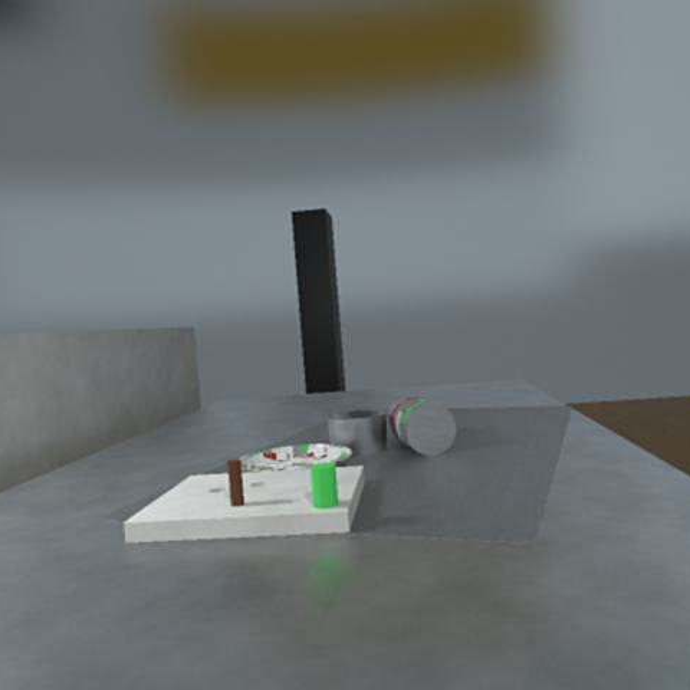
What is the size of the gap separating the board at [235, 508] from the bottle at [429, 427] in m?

about 0.116m

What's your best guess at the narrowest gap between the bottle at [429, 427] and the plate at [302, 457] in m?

about 0.072m

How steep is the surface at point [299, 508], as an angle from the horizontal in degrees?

about 2°

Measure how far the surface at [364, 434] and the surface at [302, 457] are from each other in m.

about 0.088m

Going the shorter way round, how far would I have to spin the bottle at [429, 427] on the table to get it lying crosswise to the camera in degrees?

about 81°

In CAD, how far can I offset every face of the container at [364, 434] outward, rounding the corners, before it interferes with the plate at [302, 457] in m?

about 0.008m

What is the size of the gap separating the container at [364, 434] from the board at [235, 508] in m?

about 0.137m

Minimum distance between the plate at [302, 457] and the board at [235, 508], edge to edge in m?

about 0.008m

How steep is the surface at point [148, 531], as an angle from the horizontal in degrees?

about 90°

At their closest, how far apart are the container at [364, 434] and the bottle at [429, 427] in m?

about 0.006m

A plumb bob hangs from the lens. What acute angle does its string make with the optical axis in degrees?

about 88°

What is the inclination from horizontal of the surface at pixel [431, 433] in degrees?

about 90°

